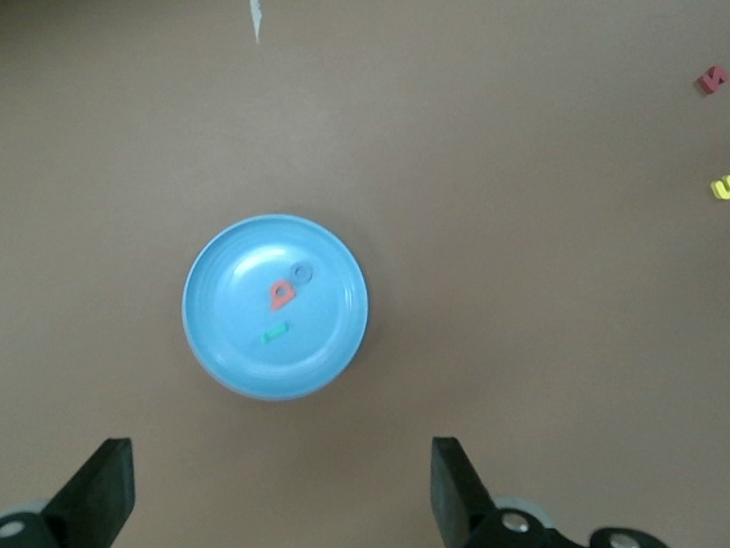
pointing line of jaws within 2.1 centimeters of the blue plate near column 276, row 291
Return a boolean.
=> False
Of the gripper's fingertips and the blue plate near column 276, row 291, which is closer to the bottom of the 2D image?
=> The gripper's fingertips
